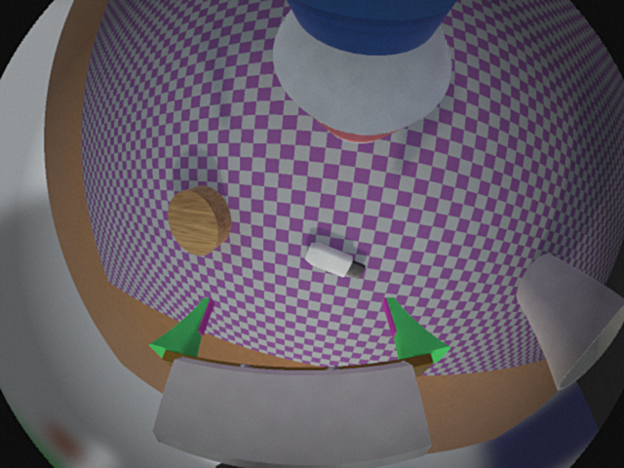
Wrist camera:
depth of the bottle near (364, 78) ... 3.7cm
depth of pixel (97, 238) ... 24.1cm
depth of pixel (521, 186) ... 11.4cm
